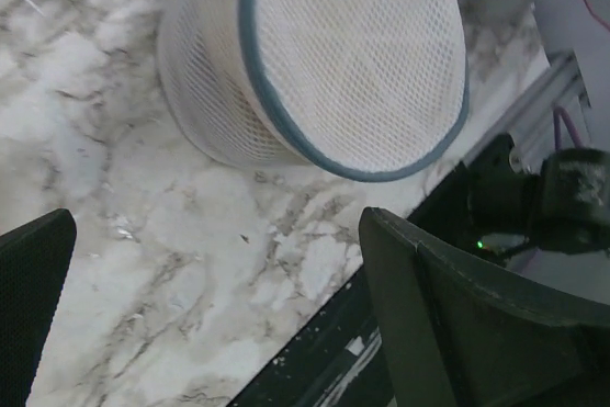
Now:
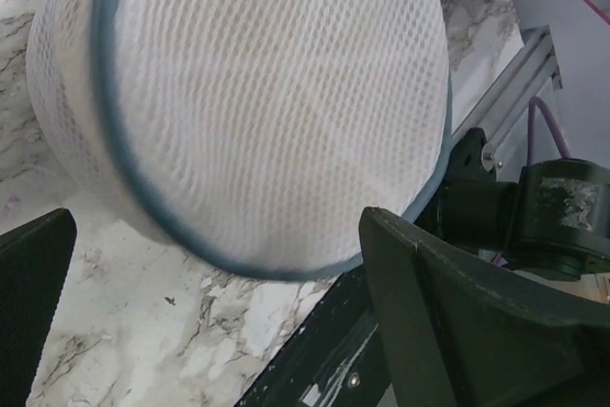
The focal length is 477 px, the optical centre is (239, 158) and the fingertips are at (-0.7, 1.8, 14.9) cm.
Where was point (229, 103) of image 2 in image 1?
[315, 53]
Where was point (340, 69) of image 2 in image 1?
[387, 43]
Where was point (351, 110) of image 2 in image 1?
[395, 72]
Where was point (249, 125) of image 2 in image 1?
[327, 70]
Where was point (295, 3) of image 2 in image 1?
out of view
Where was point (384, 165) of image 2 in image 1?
[419, 112]
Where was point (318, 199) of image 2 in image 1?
[374, 127]
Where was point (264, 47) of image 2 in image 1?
[337, 21]
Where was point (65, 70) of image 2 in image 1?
[210, 25]
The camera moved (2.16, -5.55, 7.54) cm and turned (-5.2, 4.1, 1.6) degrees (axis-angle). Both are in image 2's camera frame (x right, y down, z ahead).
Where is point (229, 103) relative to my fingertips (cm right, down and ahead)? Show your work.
In image 1: (315, 53)
Lens distortion: small
Corrected for the turn = (315, 53) rotated by (5.2, -4.1, -1.6) degrees = (278, 6)
Disparity in y = 6 - 103 = -97 px
Pixels from centre = 6 - 158 = -152 px
Depth = (focal length * move down - pixels from centre * move ahead) / disparity = (477 * (-5.55) - (-152) * 7.54) / (-97) = (-2647.35 - (-1146.08)) / (-97) = -1501.27 / (-97) = 15.5 cm
Right of the camera = (x - centre x) * depth / focal length = (229 - 239) * 15.5 / 477 = -0.3 cm
Down from the camera = (y - centre y) * depth / focal length = (103 - 158) * 15.5 / 477 = -1.8 cm
Offset = (right, down, depth) - fingertips = (-0.3, -1.8, 15.5) - (-0.7, 1.8, 14.9) = (0.4, -3.6, 0.6) cm
Between the fingers? no
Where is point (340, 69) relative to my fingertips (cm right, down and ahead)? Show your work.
In image 1: (387, 43)
Lens distortion: small
Corrected for the turn = (387, 43) rotated by (5.2, -4.1, -1.6) degrees = (350, -5)
Disparity in y = -5 - 69 = -74 px
Pixels from centre = -5 - 158 = -163 px
Depth = (focal length * move down - pixels from centre * move ahead) / disparity = (477 * (-5.55) - (-163) * 7.54) / (-74) = (-2647.35 - (-1229.02)) / (-74) = -1418.33 / (-74) = 19.2 cm
Right of the camera = (x - centre x) * depth / focal length = (340 - 239) * 19.2 / 477 = 4.1 cm
Down from the camera = (y - centre y) * depth / focal length = (69 - 158) * 19.2 / 477 = -3.6 cm
Offset = (right, down, depth) - fingertips = (4.1, -3.6, 19.2) - (-0.7, 1.8, 14.9) = (4.8, -5.4, 4.3) cm
Between the fingers? no
